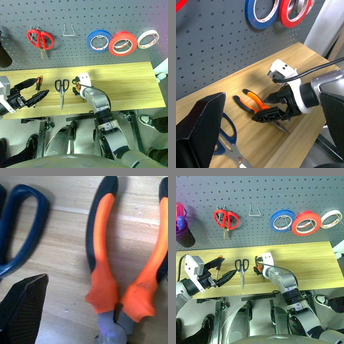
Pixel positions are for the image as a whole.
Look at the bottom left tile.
Query: Based on this photo, what's the distance between the pliers at (147, 275) and the surface at (116, 198)? Report lengths in inches.
Result: ~2.5 inches
Query: Is it the case that the surface at (97, 278) lies farther from the camera than the surface at (116, 198)? Return a boolean.
Result: False
Query: What depth does the camera see the pliers at (147, 275) at? Report lengths in inches.
Result: ~4.0 inches
Query: How much farther away does the surface at (60, 209) sit than the surface at (154, 321)? Report lengths in inches.
Result: ~1.4 inches
Query: What's the distance to the surface at (75, 280) from the camera position? Report lengths in inches.
Result: ~5.2 inches
Query: Tell me the distance between the camera and the surface at (52, 202). Report lengths in inches.
Result: ~5.9 inches
Query: From where this photo was taken, how far away is the surface at (66, 323)? Report lengths in inches.
Result: ~5.0 inches
